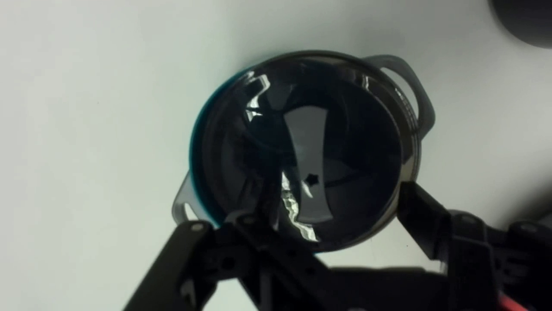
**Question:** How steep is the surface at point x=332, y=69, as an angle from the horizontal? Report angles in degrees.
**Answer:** 6

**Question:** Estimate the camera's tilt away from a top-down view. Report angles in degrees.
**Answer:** 23

